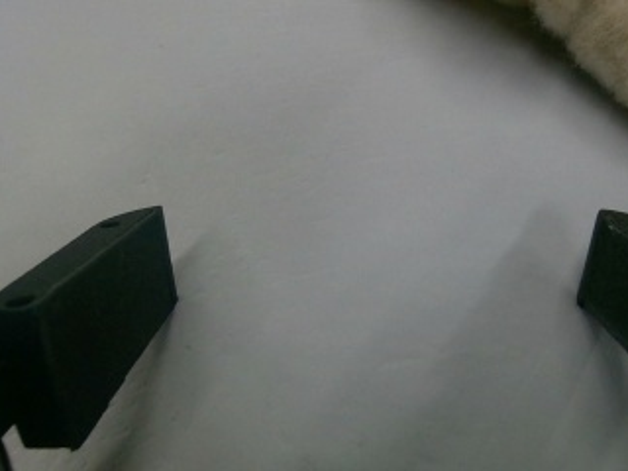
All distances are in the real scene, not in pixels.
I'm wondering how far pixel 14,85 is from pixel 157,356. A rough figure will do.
9 centimetres
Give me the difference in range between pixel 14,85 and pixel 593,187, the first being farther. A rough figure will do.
2 centimetres
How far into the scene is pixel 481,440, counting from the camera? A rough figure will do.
8 centimetres
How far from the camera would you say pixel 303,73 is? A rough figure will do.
12 centimetres
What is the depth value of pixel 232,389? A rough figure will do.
9 centimetres
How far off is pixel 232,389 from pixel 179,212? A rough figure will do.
4 centimetres
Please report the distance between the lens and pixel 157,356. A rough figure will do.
9 centimetres
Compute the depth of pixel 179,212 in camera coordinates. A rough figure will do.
11 centimetres
